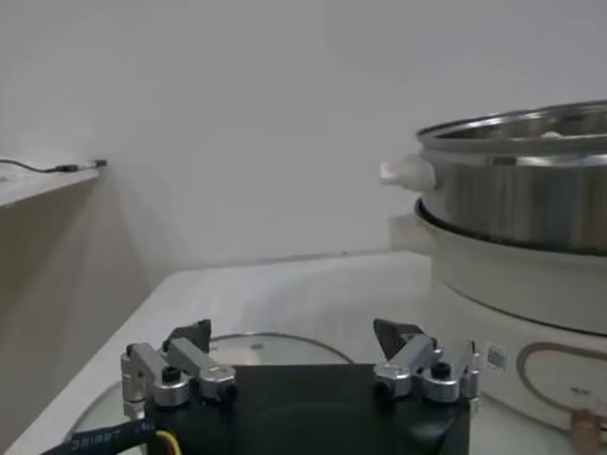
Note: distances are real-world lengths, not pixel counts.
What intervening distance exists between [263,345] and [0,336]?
26.62 inches

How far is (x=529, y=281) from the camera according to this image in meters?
0.289

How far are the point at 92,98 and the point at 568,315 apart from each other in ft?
2.314

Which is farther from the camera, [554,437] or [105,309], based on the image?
[105,309]

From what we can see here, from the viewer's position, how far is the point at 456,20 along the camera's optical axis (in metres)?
0.604

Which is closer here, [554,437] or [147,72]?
[554,437]

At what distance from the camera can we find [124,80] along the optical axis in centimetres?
64.6

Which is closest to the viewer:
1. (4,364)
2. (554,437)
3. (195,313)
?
(554,437)

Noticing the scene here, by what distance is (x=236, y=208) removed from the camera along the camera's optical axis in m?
0.697

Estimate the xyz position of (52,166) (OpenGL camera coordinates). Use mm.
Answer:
(-447, 109, -687)

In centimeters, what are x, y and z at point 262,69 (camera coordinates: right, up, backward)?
(-6.5, 24.6, -63.4)

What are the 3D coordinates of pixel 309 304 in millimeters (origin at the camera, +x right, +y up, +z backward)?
(7, -105, -553)

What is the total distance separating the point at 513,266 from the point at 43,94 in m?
0.736

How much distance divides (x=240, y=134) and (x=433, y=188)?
398 millimetres

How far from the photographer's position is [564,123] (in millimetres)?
469

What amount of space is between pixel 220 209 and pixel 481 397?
0.487 metres

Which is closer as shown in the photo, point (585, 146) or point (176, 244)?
point (585, 146)

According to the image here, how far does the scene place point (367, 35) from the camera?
0.615 metres

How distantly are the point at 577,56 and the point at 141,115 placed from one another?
0.668m

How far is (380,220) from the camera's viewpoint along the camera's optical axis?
0.692 metres

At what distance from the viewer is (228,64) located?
24.95 inches

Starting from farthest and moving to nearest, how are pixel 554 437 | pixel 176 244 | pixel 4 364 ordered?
pixel 4 364 > pixel 176 244 > pixel 554 437

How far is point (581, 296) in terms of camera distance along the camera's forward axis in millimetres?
271
